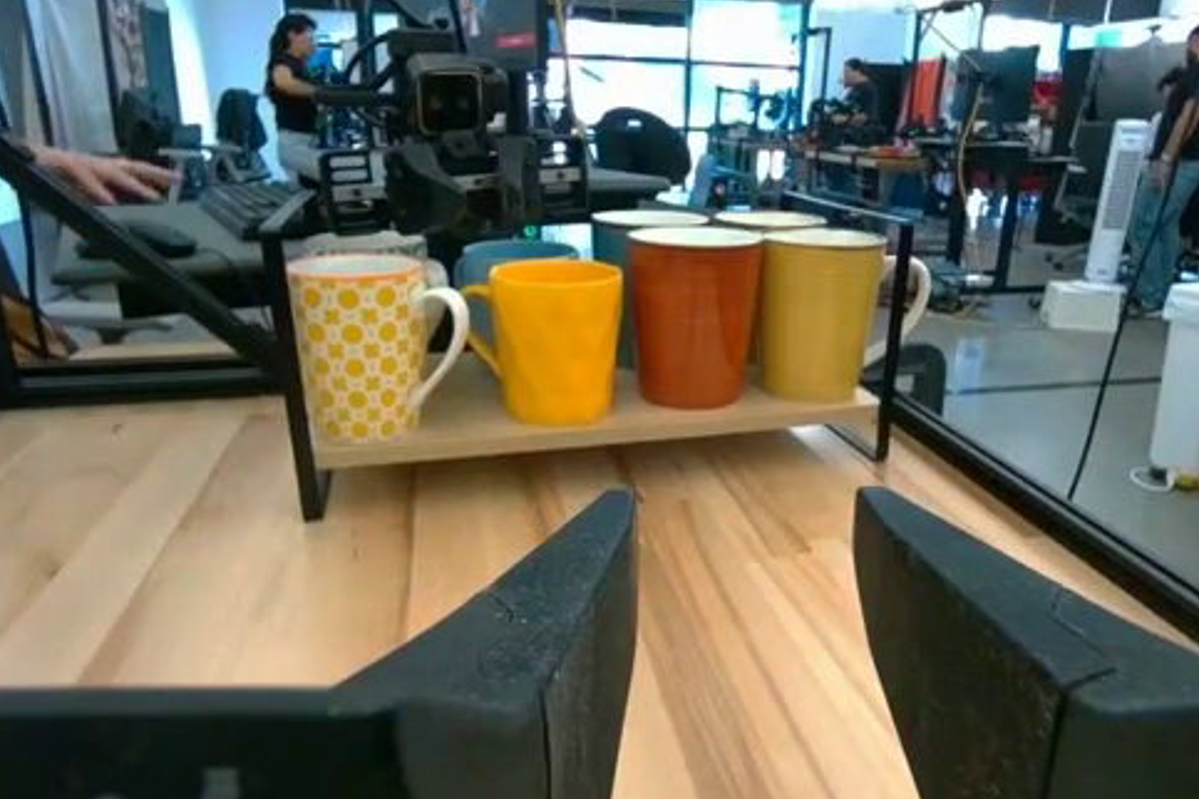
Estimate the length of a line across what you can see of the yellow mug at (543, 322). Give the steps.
True span: about 11.5 cm
Edge pixels: (543, 261), (543, 423)
Span in the image = 423 - 261 = 162 px
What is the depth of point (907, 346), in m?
0.742
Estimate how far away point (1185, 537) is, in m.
2.220
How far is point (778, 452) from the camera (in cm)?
62.7
